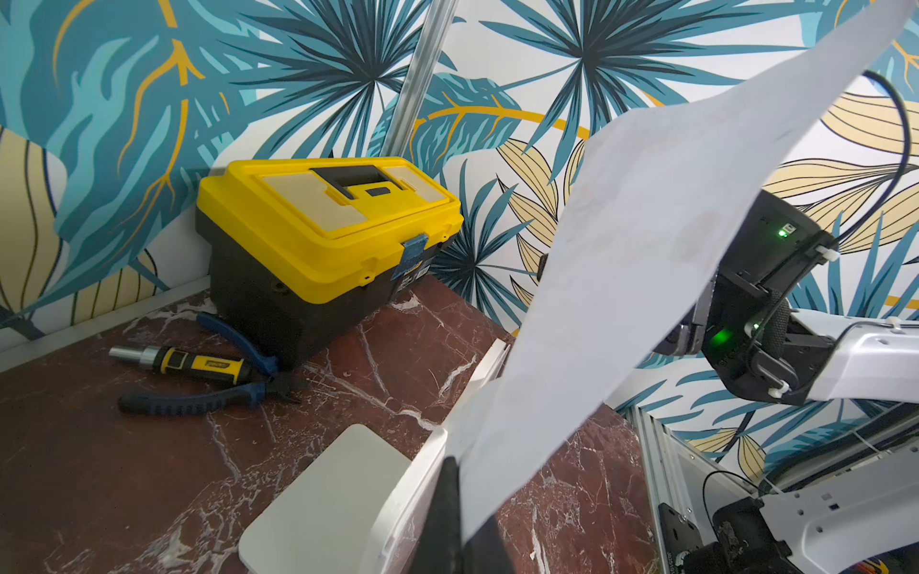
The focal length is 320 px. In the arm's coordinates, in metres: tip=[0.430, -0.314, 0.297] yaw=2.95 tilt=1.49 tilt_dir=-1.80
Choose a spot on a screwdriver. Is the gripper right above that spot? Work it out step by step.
Screwdriver: pixel (183, 359)
Where the gripper would land: (378, 563)
Error right in the picture ≈ -0.186 m
Error up in the picture ≈ 0.182 m
Picture right, in the arm's axes = (cos(yaw), sin(yaw)) = (cos(2.95), sin(2.95)) = (-0.982, 0.190)
Picture up, in the arm's axes = (-sin(yaw), cos(yaw)) = (-0.190, -0.982)
Move = error right × picture right + error up × picture up = -0.186 × (-0.982, 0.190) + 0.182 × (-0.190, -0.982) = (0.148, -0.214) m
Goal = tip + move = (0.430, -0.314) + (0.148, -0.214) = (0.578, -0.528) m
Distance to move = √(0.148² + (-0.214)²) = 0.260 m
Lined up (within 0.02 m)? 0.260 ≥ 0.02, so no
